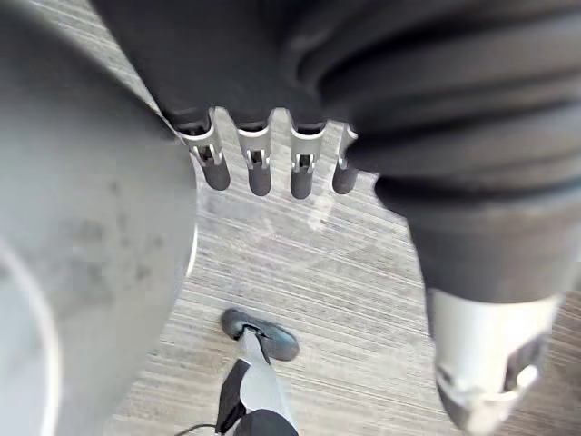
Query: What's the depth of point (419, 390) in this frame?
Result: about 30.0 in
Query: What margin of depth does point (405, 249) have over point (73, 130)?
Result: about 25.7 in
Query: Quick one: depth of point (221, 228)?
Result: about 24.7 in
